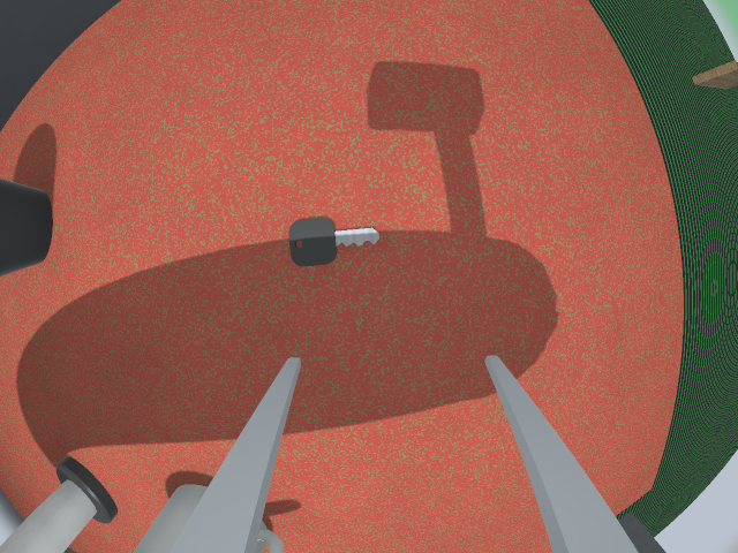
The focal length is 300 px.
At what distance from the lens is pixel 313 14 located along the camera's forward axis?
0.131m

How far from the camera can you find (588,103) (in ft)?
0.454

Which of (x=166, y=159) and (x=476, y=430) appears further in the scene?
(x=476, y=430)

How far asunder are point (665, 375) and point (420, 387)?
0.776ft

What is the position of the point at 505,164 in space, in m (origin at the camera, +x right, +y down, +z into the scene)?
(0.074, -0.061, 0.144)

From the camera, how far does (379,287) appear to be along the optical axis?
152 mm

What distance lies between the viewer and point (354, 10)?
0.430 ft

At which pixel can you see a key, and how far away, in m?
[323, 241], 0.146 m

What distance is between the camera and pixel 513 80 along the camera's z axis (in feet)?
0.451

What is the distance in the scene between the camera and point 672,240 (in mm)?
150

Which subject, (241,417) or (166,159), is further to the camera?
(241,417)

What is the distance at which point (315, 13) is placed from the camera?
131mm

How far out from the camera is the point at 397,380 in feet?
0.521

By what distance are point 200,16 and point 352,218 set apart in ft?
0.600

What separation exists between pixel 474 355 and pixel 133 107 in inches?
10.51

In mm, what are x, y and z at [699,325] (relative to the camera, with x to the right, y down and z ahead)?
(2126, 315, 1083)

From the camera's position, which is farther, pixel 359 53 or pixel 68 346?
pixel 68 346

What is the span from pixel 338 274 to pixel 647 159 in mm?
235
